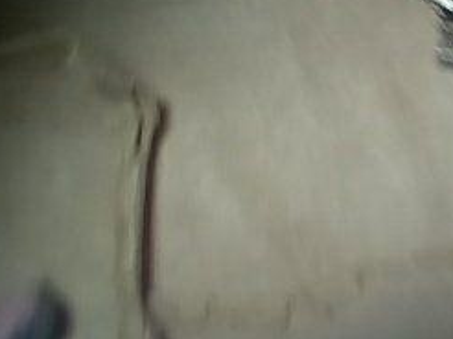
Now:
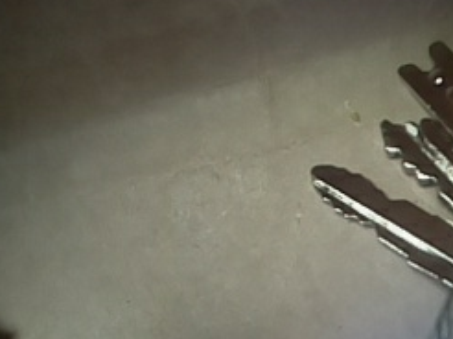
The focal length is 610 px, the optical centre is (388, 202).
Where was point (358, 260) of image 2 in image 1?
[428, 62]
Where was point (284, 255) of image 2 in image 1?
[374, 55]
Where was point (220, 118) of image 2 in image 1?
out of view
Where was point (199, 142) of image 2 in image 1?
out of view
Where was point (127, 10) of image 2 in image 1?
out of view
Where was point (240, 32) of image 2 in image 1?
out of view
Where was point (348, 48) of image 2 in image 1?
out of view
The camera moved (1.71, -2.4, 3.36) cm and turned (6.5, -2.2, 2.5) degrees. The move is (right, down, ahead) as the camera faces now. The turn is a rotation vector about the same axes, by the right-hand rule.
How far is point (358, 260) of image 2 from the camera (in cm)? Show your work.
Same point in image 1: (428, 62)
Lens distortion: small
Without the rotation = (428, 62) rotated by (-6.5, 2.2, -2.5) degrees = (446, 131)
Disparity in y = 131 - 260 = -129 px
Pixels from centre = 131 - 202 = -71 px
Depth = (focal length × move down - pixels from centre × move ahead) / disparity = (610 × (-2.4) - (-71) × 3.36) / (-129) = (-1464 - (-238.56)) / (-129) = -1225.44 / (-129) = 9.5 cm
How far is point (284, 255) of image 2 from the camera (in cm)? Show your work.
Same point in image 1: (374, 55)
Lens distortion: small
Without the rotation = (374, 55) rotated by (-6.5, 2.2, -2.5) degrees = (393, 127)
Disparity in y = 127 - 255 = -128 px
Pixels from centre = 127 - 202 = -75 px
Depth = (focal length × move down - pixels from centre × move ahead) / disparity = (610 × (-2.4) - (-75) × 3.36) / (-128) = (-1464 - (-252)) / (-128) = -1212 / (-128) = 9.5 cm
